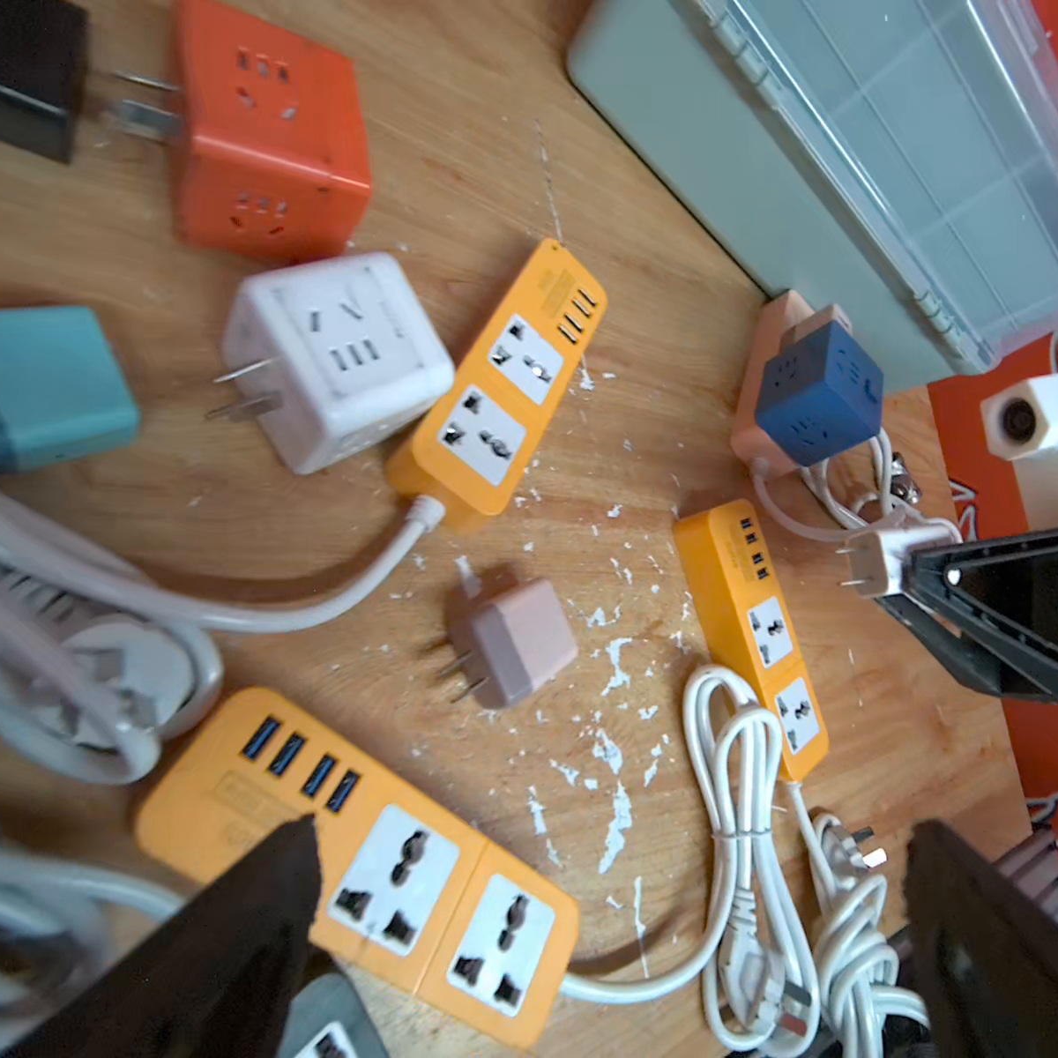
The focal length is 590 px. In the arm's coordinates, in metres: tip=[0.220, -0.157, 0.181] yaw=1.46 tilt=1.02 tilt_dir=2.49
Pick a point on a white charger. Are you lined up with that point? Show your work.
White charger: pixel (333, 354)
Spot straight below the gripper: (337, 793)
Error right in the picture: about -0.029 m
Error up in the picture: about 0.133 m
Picture right, in the arm's axes = (cos(yaw), sin(yaw)) = (cos(1.46), sin(1.46)) = (0.111, 0.994)
Picture up, in the arm's axes = (-sin(yaw), cos(yaw)) = (-0.994, 0.111)
Move = error right * picture right + error up * picture up = -0.029 * (0.111, 0.994) + 0.133 * (-0.994, 0.111) = (-0.135, -0.014) m
Target = tip + move = (0.220, -0.157) + (-0.135, -0.014) = (0.085, -0.171) m
Distance to move = sqrt((-0.135)^2 + (-0.014)^2) = 0.136 m
Lined up (within 0.02 m)? 0.136 >= 0.02, so no
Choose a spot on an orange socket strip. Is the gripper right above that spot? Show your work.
Orange socket strip: pixel (428, 890)
Spot straight below the gripper: (337, 793)
Error right in the picture: about 0.034 m
Error up in the picture: about -0.030 m
Picture right, in the arm's axes = (cos(yaw), sin(yaw)) = (cos(1.46), sin(1.46)) = (0.111, 0.994)
Picture up, in the arm's axes = (-sin(yaw), cos(yaw)) = (-0.994, 0.111)
Move = error right * picture right + error up * picture up = 0.034 * (0.111, 0.994) + (-0.030) * (-0.994, 0.111) = (0.034, 0.030) m
Target = tip + move = (0.220, -0.157) + (0.034, 0.030) = (0.254, -0.127) m
Distance to move = sqrt(0.034^2 + 0.030^2) = 0.045 m
Lined up (within 0.02 m)? 0.045 >= 0.02, so no
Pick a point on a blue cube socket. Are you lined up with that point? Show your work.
Blue cube socket: pixel (821, 387)
Spot straight below the gripper: (337, 793)
Error right in the picture: about 0.239 m
Error up in the picture: about 0.208 m
Picture right, in the arm's axes = (cos(yaw), sin(yaw)) = (cos(1.46), sin(1.46)) = (0.111, 0.994)
Picture up, in the arm's axes = (-sin(yaw), cos(yaw)) = (-0.994, 0.111)
Move = error right * picture right + error up * picture up = 0.239 * (0.111, 0.994) + 0.208 * (-0.994, 0.111) = (-0.180, 0.261) m
Target = tip + move = (0.220, -0.157) + (-0.180, 0.261) = (0.040, 0.104) m
Distance to move = sqrt((-0.180)^2 + 0.261^2) = 0.317 m
Lined up (within 0.02 m)? 0.317 >= 0.02, so no
